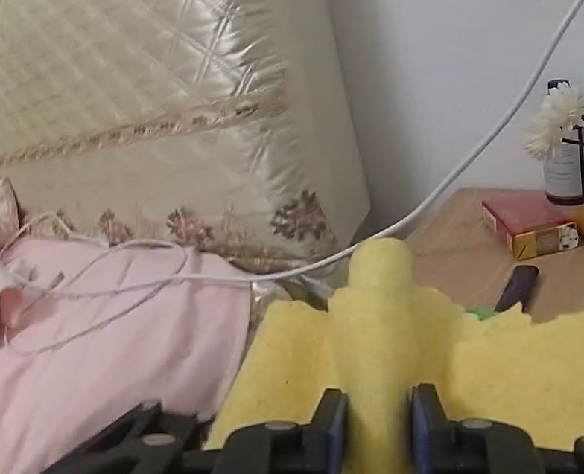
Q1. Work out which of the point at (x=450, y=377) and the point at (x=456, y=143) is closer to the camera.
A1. point at (x=450, y=377)

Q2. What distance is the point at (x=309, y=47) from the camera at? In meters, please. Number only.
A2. 0.518

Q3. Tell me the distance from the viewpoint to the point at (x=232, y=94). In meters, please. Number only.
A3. 0.492

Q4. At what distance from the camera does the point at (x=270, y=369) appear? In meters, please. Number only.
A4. 0.137

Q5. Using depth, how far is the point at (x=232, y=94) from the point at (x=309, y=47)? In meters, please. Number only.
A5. 0.092

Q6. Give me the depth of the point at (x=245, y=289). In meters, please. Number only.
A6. 0.518

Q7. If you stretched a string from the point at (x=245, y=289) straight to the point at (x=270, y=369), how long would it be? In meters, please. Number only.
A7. 0.383

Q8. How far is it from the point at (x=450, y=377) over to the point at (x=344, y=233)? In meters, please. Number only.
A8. 0.434

